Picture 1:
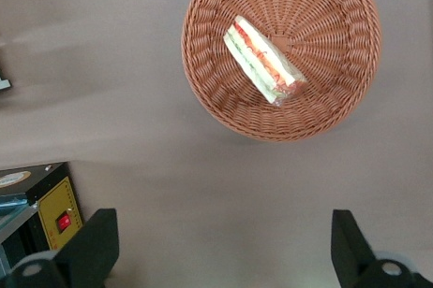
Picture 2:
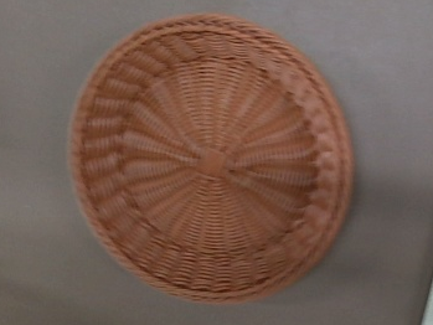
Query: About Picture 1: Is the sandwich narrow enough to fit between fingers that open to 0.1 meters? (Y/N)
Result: Y
